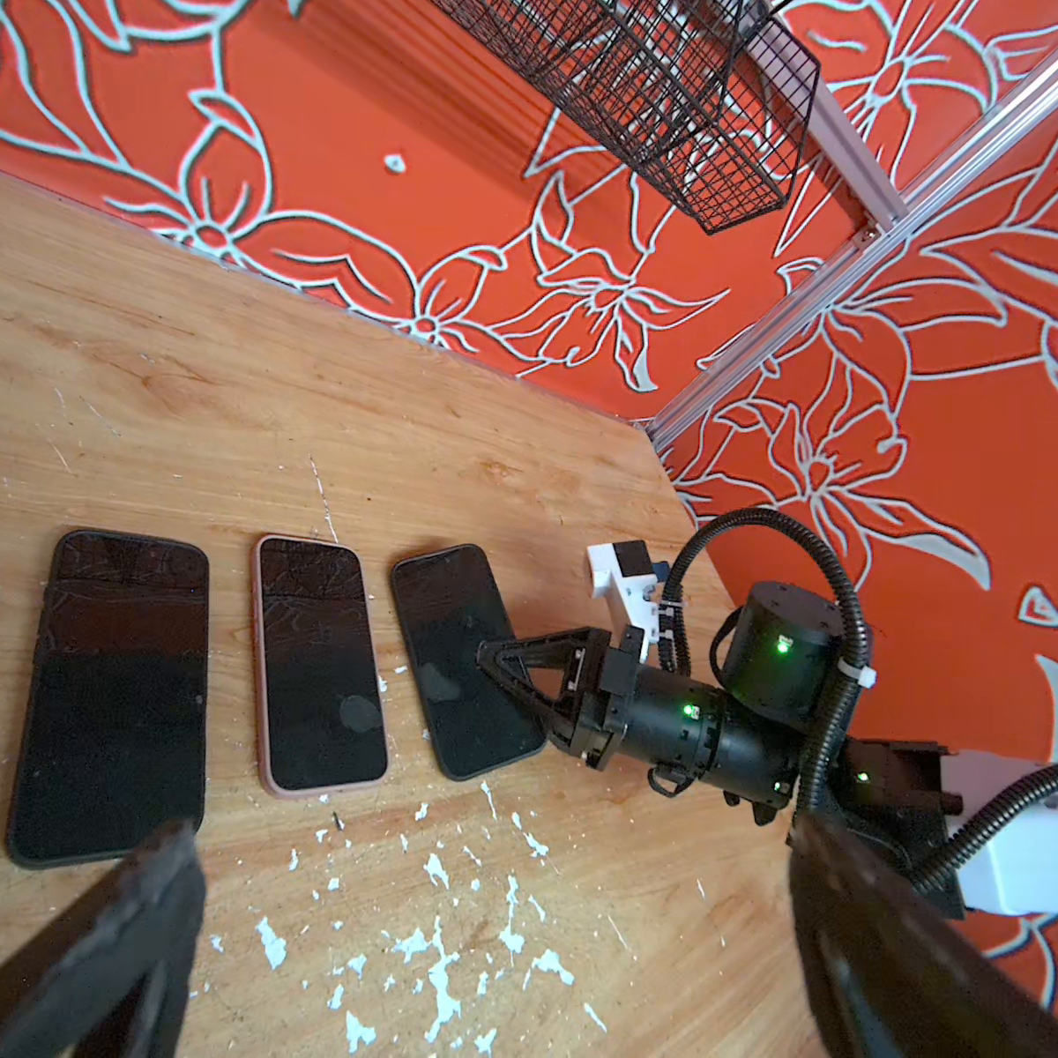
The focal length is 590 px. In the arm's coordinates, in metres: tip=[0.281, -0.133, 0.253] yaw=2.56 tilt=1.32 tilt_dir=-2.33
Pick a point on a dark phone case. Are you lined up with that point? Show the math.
Dark phone case: at (111, 666)
Spot straight below the gripper: (120, 1043)
Error right in the picture: about -0.059 m
Error up in the picture: about 0.128 m
Picture right, in the arm's axes = (cos(yaw), sin(yaw)) = (cos(2.56), sin(2.56)) = (-0.836, 0.549)
Picture up, in the arm's axes = (-sin(yaw), cos(yaw)) = (-0.549, -0.836)
Move = error right * picture right + error up * picture up = -0.059 * (-0.836, 0.549) + 0.128 * (-0.549, -0.836) = (-0.021, -0.139) m
Target = tip + move = (0.281, -0.133) + (-0.021, -0.139) = (0.260, -0.272) m
Length of the move = sqrt((-0.021)^2 + (-0.139)^2) = 0.141 m
Lined up (within 0.02 m)? 0.141 >= 0.02, so no
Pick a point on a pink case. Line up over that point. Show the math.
Pink case: at (264, 743)
Spot straight below the gripper: (120, 1043)
Error right in the picture: about 0.023 m
Error up in the picture: about 0.114 m
Picture right, in the arm's axes = (cos(yaw), sin(yaw)) = (cos(2.56), sin(2.56)) = (-0.836, 0.549)
Picture up, in the arm's axes = (-sin(yaw), cos(yaw)) = (-0.549, -0.836)
Move = error right * picture right + error up * picture up = 0.023 * (-0.836, 0.549) + 0.114 * (-0.549, -0.836) = (-0.082, -0.083) m
Target = tip + move = (0.281, -0.133) + (-0.082, -0.083) = (0.199, -0.216) m
Length of the move = sqrt((-0.082)^2 + (-0.083)^2) = 0.117 m
Lined up already (within 0.02 m)? 0.117 >= 0.02, so no
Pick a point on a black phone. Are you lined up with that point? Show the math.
Black phone: at (316, 666)
Spot straight below the gripper: (120, 1043)
Error right in the picture: about 0.042 m
Error up in the picture: about 0.163 m
Picture right, in the arm's axes = (cos(yaw), sin(yaw)) = (cos(2.56), sin(2.56)) = (-0.836, 0.549)
Picture up, in the arm's axes = (-sin(yaw), cos(yaw)) = (-0.549, -0.836)
Move = error right * picture right + error up * picture up = 0.042 * (-0.836, 0.549) + 0.163 * (-0.549, -0.836) = (-0.125, -0.113) m
Target = tip + move = (0.281, -0.133) + (-0.125, -0.113) = (0.156, -0.246) m
Length of the move = sqrt((-0.125)^2 + (-0.113)^2) = 0.169 m
Lined up (within 0.02 m)? 0.169 >= 0.02, so no
